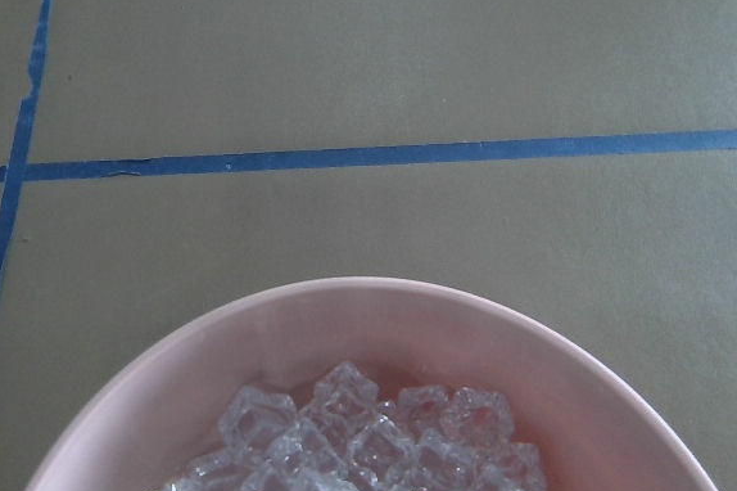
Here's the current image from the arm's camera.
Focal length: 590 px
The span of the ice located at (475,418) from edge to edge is 24 mm.
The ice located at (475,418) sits 212 mm from the camera.
